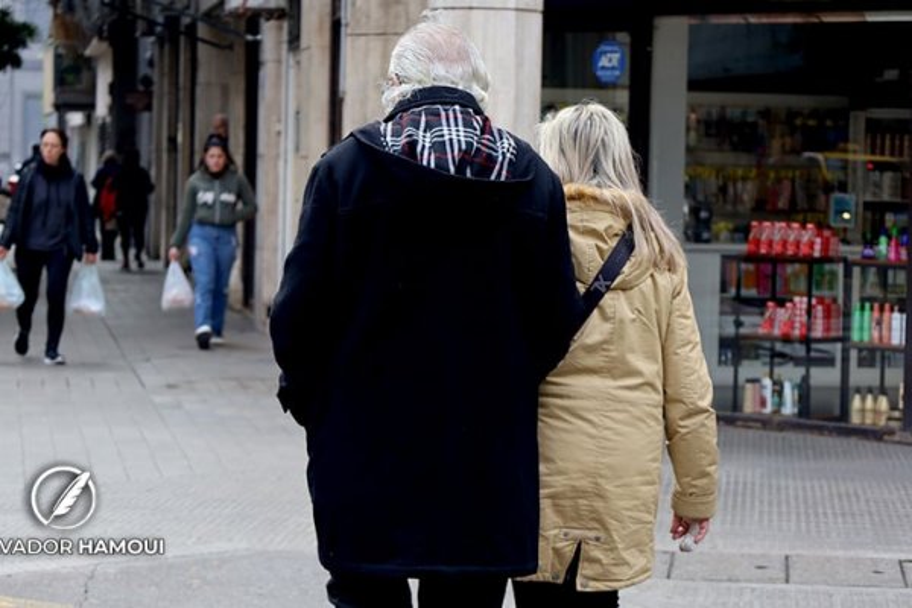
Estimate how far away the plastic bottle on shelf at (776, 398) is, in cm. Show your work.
Opposite edges: (777, 378), (776, 413)
Actual span ≈ 20.9 cm
Span in the image = sqrt((777 - 776)^2 + (413 - 378)^2) = 35 px
Focal length ≈ 2000 px
Distance = focal length * actual span / span in the image = 2000 * 20.9 / 35 = 1194.3 cm
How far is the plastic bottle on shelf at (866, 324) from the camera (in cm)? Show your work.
Opposite edges: (866, 302), (865, 342)
Actual span ≈ 23.0 cm
Span in the image = sqrt((866 - 865)^2 + (342 - 302)^2) = 40 px
Distance = focal length * actual span / span in the image = 2000 * 23.0 / 40 = 1150.0 cm
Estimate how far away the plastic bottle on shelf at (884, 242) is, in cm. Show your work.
Opposite edges: (885, 227), (882, 259)
Actual span ≈ 18.2 cm
Span in the image = sqrt((885 - 882)^2 + (259 - 227)^2) = 32 px
Distance = focal length * actual span / span in the image = 2000 * 18.2 / 32 = 1137.5 cm
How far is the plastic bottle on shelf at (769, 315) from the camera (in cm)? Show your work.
Opposite edges: (771, 300), (765, 334)
Actual span ≈ 20.2 cm
Span in the image = sqrt((771 - 765)^2 + (334 - 300)^2) = 35 px
Distance = focal length * actual span / span in the image = 2000 * 20.2 / 35 = 1154.3 cm
